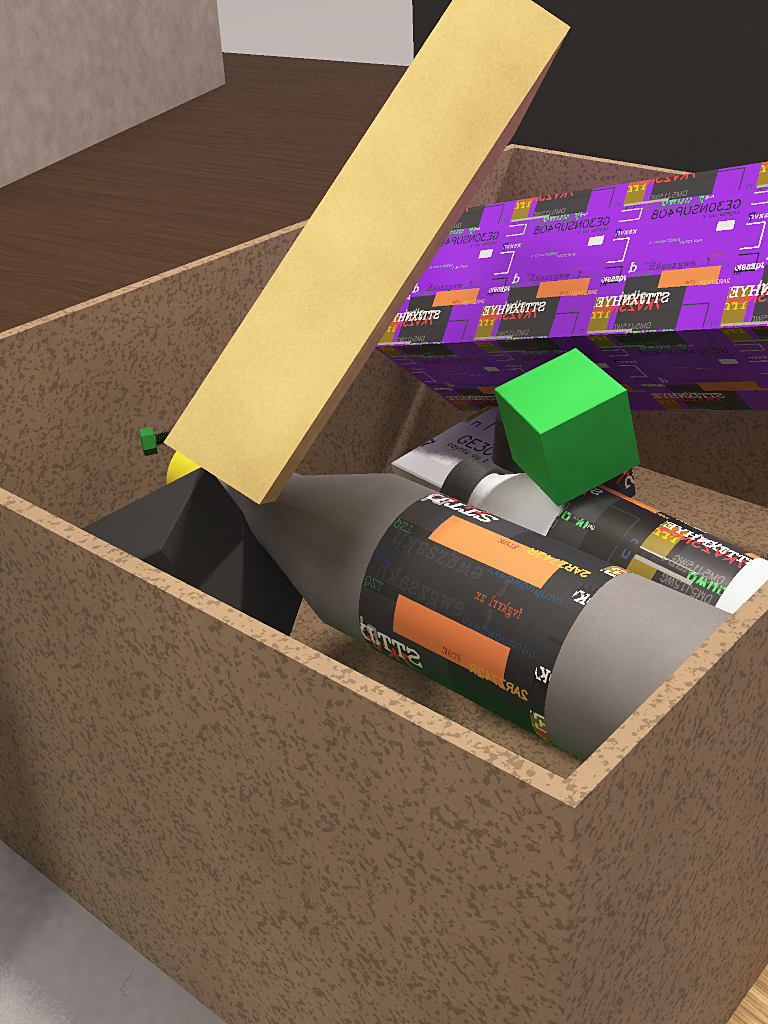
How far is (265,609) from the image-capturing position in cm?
43.7

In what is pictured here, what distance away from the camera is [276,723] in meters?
0.29

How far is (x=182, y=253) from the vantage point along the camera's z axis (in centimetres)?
329.0

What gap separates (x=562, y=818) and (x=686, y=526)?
236 millimetres

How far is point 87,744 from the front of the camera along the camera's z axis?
0.37 metres

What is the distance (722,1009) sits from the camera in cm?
36.7

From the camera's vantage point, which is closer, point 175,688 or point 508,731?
point 175,688

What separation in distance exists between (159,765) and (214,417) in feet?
0.33

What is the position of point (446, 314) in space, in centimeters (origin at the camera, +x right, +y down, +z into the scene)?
(2.8, -8.9, 54.4)

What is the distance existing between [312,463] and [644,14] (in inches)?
19.48

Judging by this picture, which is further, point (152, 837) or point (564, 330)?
point (564, 330)

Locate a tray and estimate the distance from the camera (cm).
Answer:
(368, 244), 33.9 cm

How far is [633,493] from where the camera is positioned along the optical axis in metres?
0.55

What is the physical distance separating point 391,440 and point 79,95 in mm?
4053

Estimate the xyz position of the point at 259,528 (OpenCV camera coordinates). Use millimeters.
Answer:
(-46, 6, 447)

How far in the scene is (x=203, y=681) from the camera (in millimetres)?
302

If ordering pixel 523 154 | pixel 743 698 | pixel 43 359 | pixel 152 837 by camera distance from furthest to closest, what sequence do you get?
pixel 523 154 > pixel 43 359 > pixel 152 837 > pixel 743 698

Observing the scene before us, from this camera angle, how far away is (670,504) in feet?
2.12
